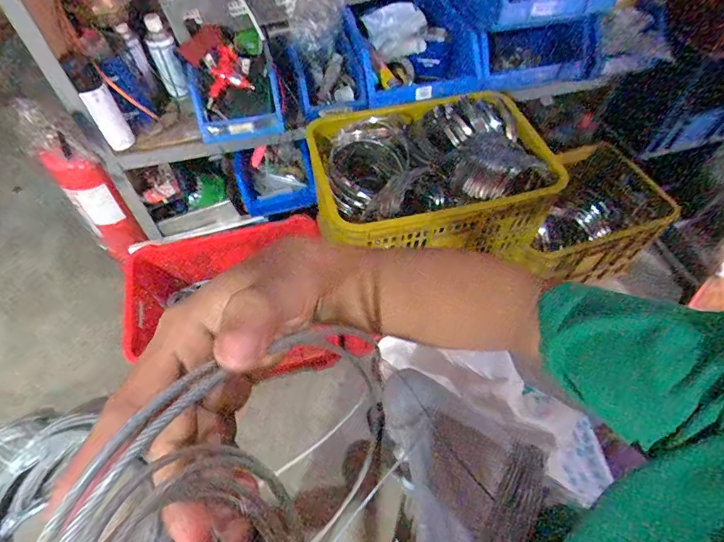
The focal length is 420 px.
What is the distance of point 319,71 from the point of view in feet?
3.48

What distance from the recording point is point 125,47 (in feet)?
3.41

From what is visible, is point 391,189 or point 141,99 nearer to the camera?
point 391,189

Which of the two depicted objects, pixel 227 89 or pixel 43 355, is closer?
pixel 227 89

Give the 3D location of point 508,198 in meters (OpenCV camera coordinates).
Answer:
(0.308, -0.153, 0.883)

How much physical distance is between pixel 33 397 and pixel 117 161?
0.77 meters

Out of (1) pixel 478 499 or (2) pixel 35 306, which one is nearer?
(1) pixel 478 499

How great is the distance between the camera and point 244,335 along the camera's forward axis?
0.16 metres

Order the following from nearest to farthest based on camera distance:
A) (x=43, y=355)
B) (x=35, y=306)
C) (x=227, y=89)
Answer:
1. (x=227, y=89)
2. (x=43, y=355)
3. (x=35, y=306)

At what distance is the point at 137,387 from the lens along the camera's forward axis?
0.17 meters

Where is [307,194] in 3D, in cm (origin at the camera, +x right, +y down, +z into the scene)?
(-15.5, -22.0, 119.9)

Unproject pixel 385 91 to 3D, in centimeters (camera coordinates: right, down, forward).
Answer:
(5.9, -46.2, 107.9)

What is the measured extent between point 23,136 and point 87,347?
0.70 metres

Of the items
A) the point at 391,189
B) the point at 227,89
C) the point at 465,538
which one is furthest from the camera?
the point at 227,89

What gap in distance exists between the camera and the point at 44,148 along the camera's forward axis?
104.3 centimetres

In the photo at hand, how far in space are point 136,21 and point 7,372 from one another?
1.11m

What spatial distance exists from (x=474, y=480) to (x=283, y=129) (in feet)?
3.03

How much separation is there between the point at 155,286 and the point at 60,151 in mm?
408

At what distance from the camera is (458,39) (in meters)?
1.00

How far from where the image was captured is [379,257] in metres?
0.91

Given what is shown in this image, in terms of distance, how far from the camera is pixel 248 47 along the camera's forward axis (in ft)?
3.49

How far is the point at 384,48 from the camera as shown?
46.06 inches

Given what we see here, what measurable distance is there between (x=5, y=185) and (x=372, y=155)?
1.57m
